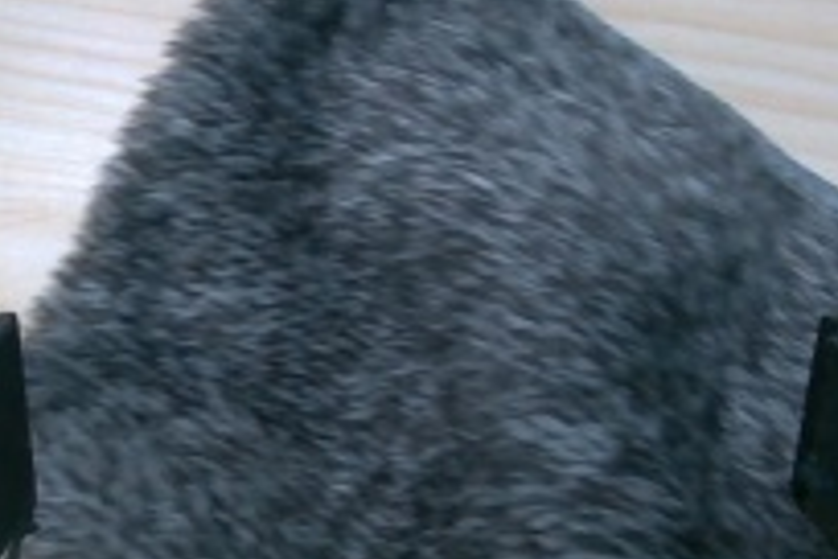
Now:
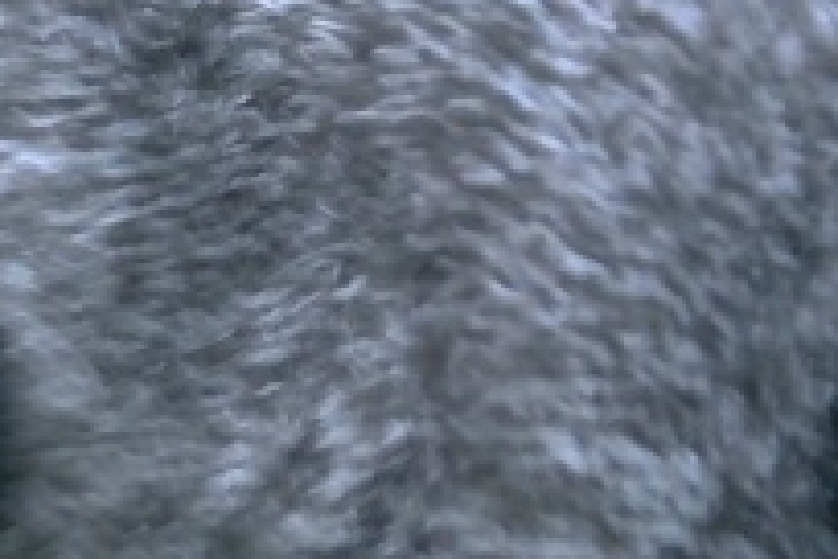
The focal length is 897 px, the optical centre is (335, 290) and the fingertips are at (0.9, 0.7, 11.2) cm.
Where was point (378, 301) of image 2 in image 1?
[419, 372]
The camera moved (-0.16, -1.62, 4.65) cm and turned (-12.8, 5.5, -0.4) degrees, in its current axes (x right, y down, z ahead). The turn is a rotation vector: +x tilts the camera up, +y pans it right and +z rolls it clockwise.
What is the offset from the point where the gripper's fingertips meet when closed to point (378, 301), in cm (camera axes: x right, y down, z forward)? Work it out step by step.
Same point in image 1: (419, 372)
Lens distortion: small
Corrected for the turn = (419, 372) rotated by (12.8, -5.5, 0.4) degrees = (333, 171)
Parallax in y = 171 - 301 = -130 px
Pixels from centre = 171 - 290 = -119 px
Depth = (focal length * move down - pixels from centre * move ahead) / parallax = (897 * (-1.62) - (-119) * 4.65) / (-130) = (-1453.14 - (-553.35)) / (-130) = -899.79 / (-130) = 6.9 cm
Right of the camera = (x - centre x) * depth / focal length = (378 - 335) * 6.9 / 897 = 0.3 cm
Down from the camera = (y - centre y) * depth / focal length = (301 - 290) * 6.9 / 897 = 0.1 cm
From the fingertips = (right, down, depth) - fingertips = (0.3, 0.1, 6.9) - (0.9, 0.7, 11.2) = (-0.6, -0.6, -4.3) cm
Between the fingers? no
